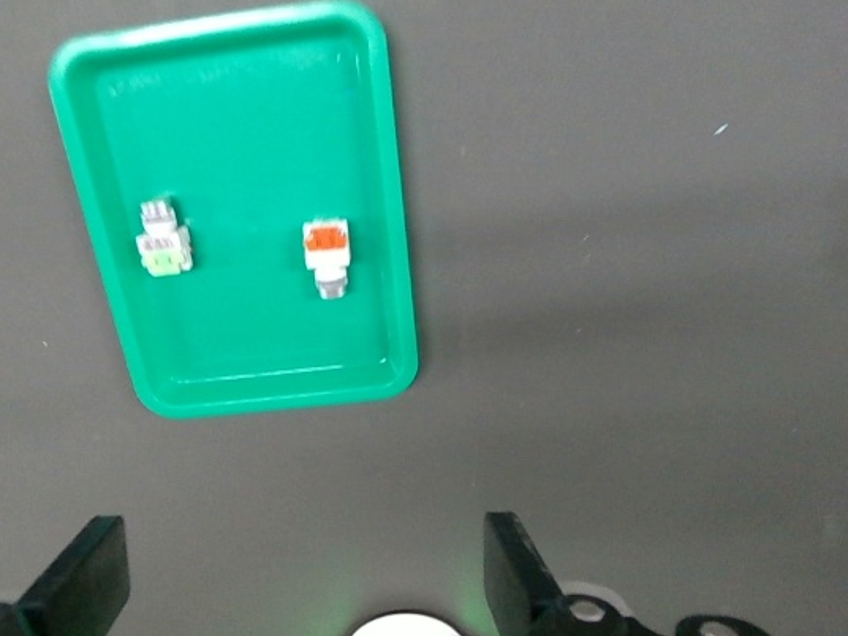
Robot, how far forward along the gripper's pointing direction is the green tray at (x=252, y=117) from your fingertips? Roughly 35.8cm
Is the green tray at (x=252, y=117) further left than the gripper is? Yep
